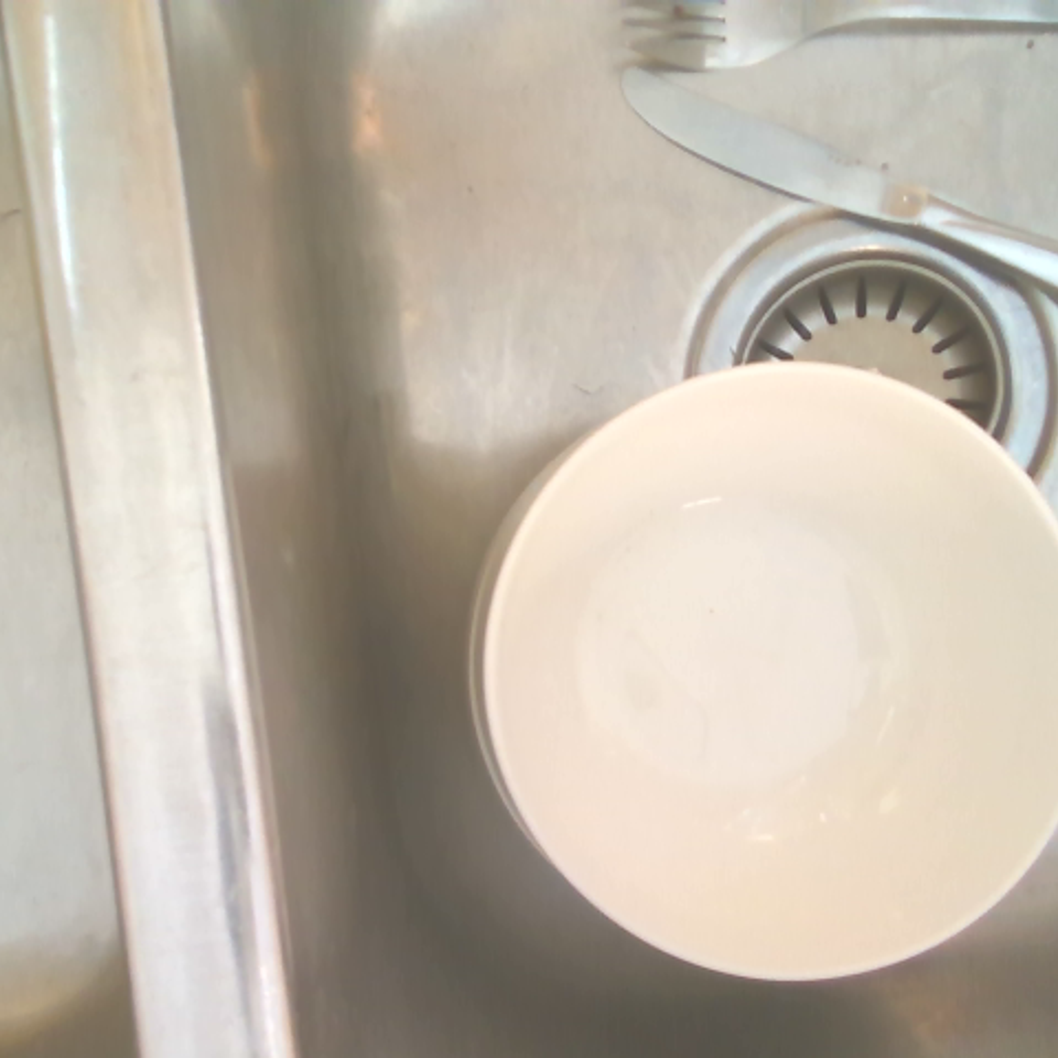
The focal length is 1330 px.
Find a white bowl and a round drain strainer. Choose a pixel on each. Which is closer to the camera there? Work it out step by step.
White bowl: at (785, 662), depth ≈ 37.5 cm
Round drain strainer: at (889, 318), depth ≈ 42.1 cm
Comparison: 37.5 < 42.1
Closer: white bowl
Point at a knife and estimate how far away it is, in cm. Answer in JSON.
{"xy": [757, 148], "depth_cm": 41.7}
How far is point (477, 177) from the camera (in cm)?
41.9
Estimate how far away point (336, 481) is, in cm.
41.1
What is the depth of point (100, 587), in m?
0.233
